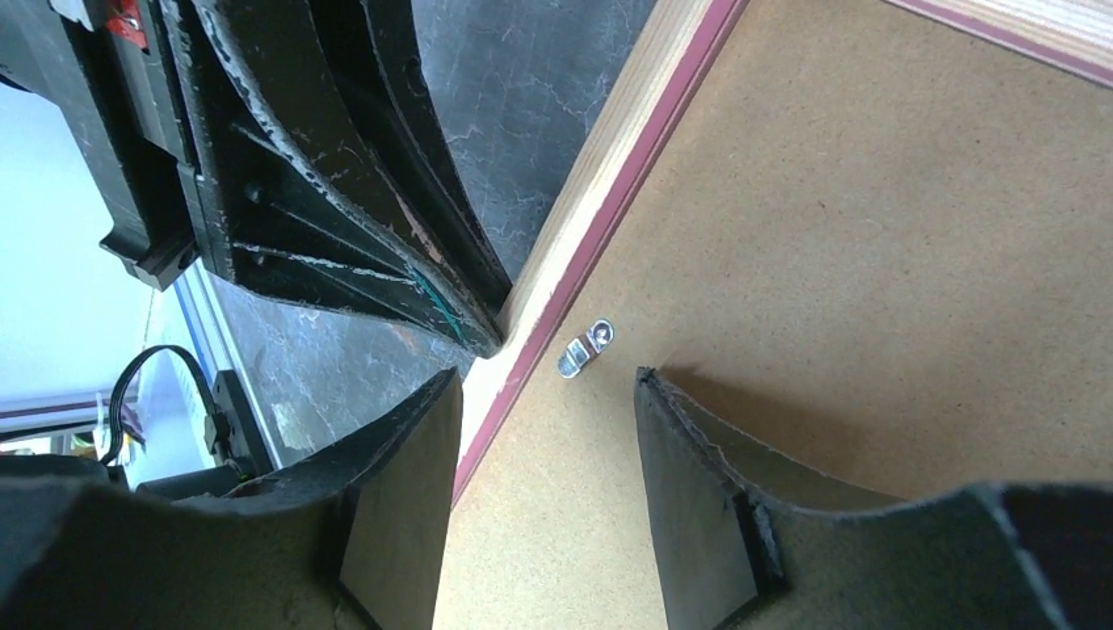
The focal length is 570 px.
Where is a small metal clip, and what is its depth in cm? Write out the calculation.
Location: (589, 344)
Opposite edges: (559, 371), (609, 324)
Span in the image = √((609 − 559)² + (371 − 324)²) = 69 px
True span ≈ 2.1 cm
Depth = focal length × true span ÷ span in the image = 570 × 2.1 ÷ 69 = 17.3 cm
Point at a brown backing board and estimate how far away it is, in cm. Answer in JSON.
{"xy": [852, 274], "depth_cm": 12.2}
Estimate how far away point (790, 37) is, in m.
0.128
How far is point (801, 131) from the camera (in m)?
0.127
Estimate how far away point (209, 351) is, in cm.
45.8
